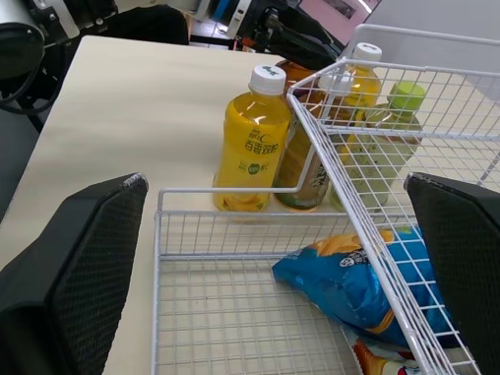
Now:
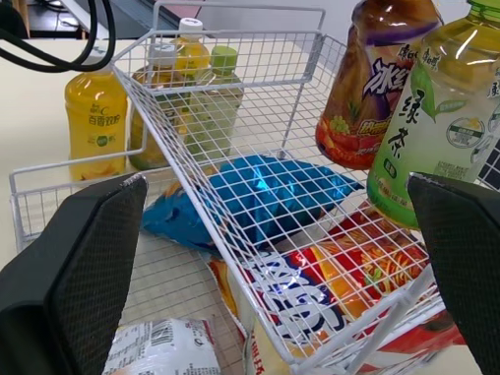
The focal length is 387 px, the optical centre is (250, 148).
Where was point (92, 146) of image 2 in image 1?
[242, 172]
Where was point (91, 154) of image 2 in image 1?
[241, 182]
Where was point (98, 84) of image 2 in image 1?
[262, 107]
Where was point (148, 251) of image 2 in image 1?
[282, 308]
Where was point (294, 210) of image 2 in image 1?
hidden
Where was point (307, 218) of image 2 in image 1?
out of view
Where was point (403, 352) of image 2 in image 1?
out of view
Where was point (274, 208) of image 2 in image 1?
hidden
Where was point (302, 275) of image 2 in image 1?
out of view
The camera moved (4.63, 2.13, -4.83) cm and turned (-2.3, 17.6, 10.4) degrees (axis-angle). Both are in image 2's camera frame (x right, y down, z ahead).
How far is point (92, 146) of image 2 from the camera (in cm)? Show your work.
Same point in image 1: (242, 172)
Lens distortion: small
With the camera's turn undone = (242, 172) rotated by (2.3, -17.6, -10.4) degrees = (123, 170)
Disparity in x = 123 - 92 = 31 px
Pixels from centre = 123 - 250 = -127 px
Depth = (focal length * move right - pixels from centre * move ahead) / disparity = (387 * 4.63 - (-127) * (-4.83)) / 31 = (1791.81 - 613.41) / 31 = 1178.4 / 31 = 38.0 cm
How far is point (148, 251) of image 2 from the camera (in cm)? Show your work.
Same point in image 1: (282, 308)
Lens distortion: small
With the camera's turn undone = (282, 308) rotated by (2.3, -17.6, -10.4) degrees = (190, 294)
Disparity in y = 294 - 251 = 43 px
Pixels from centre = 294 - 148 = 146 px
Depth = (focal length * move down - pixels from centre * move ahead) / disparity = (387 * 2.13 - 146 * (-4.83)) / 43 = (824.31 - (-705.18)) / 43 = 1529.49 / 43 = 35.6 cm
